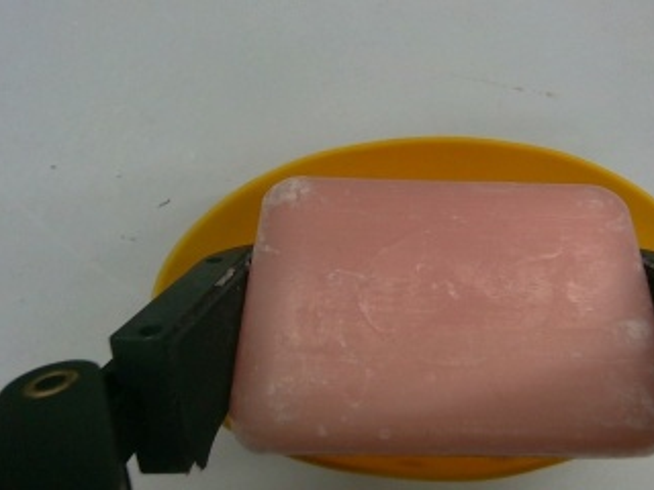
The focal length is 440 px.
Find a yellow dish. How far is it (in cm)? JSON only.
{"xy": [424, 158], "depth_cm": 11.5}
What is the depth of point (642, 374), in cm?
7.3
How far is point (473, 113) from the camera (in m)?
0.18
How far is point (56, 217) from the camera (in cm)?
15.6
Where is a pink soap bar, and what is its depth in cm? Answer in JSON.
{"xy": [448, 335], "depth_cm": 7.4}
